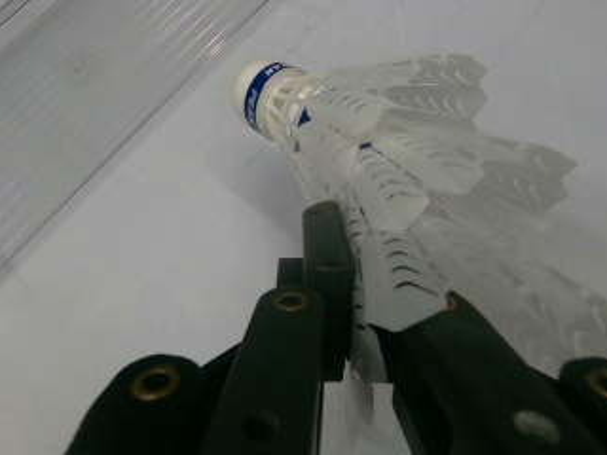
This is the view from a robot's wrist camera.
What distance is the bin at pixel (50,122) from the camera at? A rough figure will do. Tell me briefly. Around 9 inches.
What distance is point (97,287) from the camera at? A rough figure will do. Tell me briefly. Around 7 inches.
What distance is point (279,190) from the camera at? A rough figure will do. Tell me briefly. Around 7 inches.
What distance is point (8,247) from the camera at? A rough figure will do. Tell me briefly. Around 8 inches.
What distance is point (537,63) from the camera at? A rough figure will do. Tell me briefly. Around 7 inches.
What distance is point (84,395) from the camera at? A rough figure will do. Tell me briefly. Around 6 inches.
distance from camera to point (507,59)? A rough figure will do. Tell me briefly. Estimated at 7 inches.
